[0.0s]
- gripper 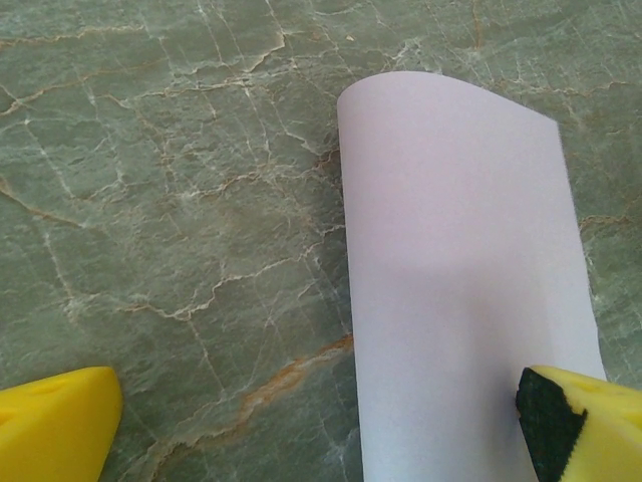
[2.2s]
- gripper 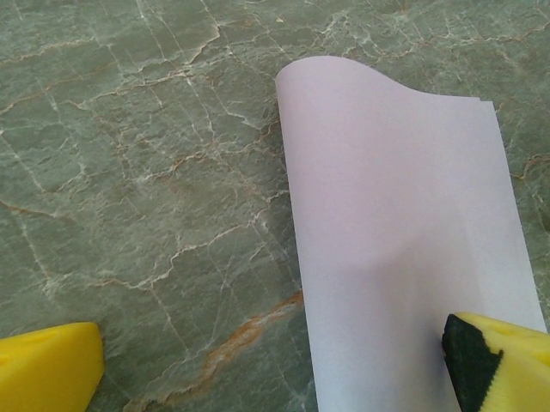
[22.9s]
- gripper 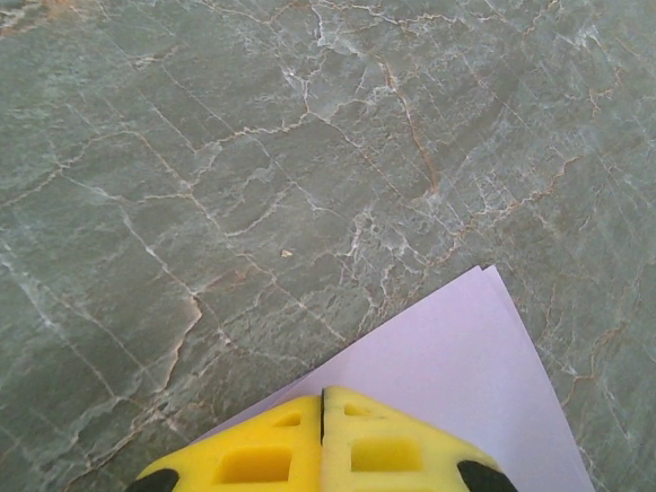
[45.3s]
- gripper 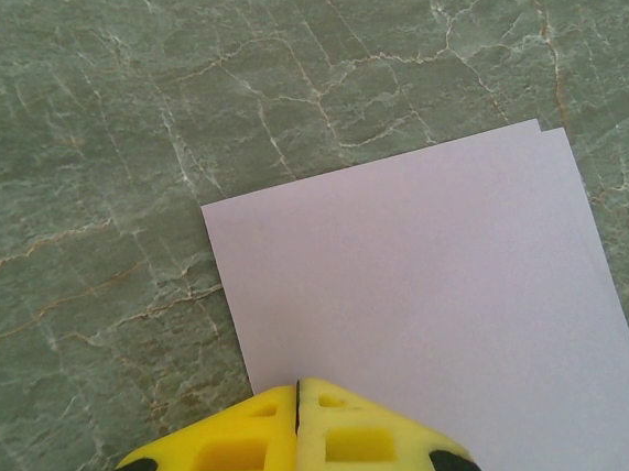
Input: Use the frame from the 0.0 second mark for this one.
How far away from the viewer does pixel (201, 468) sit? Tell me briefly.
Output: Along the camera's viewing axis, pixel (201, 468) is 0.098 meters out.
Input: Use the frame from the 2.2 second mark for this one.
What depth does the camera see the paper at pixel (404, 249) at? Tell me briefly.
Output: The estimated depth of the paper at pixel (404, 249) from the camera is 0.108 meters.
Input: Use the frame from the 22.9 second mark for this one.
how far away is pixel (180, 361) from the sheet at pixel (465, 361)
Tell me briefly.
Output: The Euclidean distance from the sheet at pixel (465, 361) to pixel (180, 361) measures 0.074 meters.
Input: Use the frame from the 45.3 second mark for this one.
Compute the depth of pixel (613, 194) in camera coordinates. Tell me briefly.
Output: The distance from the camera to pixel (613, 194) is 0.124 meters.
